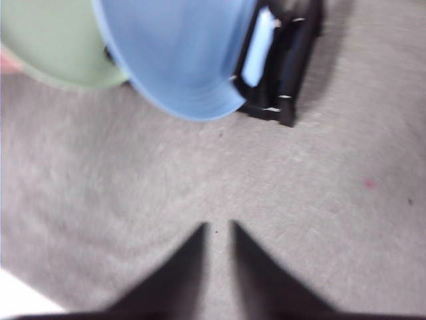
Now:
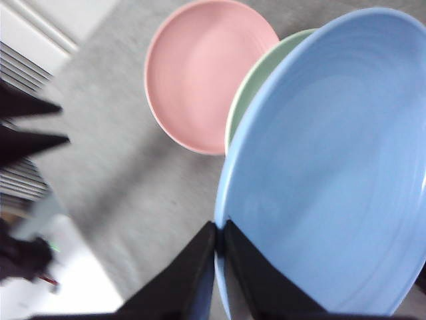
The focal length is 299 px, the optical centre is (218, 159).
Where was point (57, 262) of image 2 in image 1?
out of view
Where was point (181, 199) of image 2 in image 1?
[17, 134]
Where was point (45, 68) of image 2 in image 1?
out of view
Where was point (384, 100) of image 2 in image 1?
out of view
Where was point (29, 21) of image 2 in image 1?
out of view
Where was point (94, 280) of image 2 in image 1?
out of view
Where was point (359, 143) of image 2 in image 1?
out of view
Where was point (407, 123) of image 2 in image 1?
out of view
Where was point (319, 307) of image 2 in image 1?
on the gripper
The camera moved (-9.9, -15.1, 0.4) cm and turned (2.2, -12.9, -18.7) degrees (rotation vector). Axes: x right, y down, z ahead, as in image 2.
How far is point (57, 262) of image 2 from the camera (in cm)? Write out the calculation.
Same point in image 1: out of view, so can't triangulate
Depth ≈ 51.9 cm
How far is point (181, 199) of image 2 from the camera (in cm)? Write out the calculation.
Same point in image 1: (17, 134)
Lens distortion: small
Corrected for the turn = (17, 134) rotated by (-2.2, 12.9, 18.7) degrees = (117, 102)
Shift in y = 102 - 199 = -97 px
Pixels from centre = 102 - 159 = -57 px
Depth = (focal length × move down - pixels from centre × move ahead) / shift = (299 × (-15.1) - (-57) × 0.4) / (-97) = (-4514.9 - (-22.8)) / (-97) = -4492.1 / (-97) = 46.3 cm
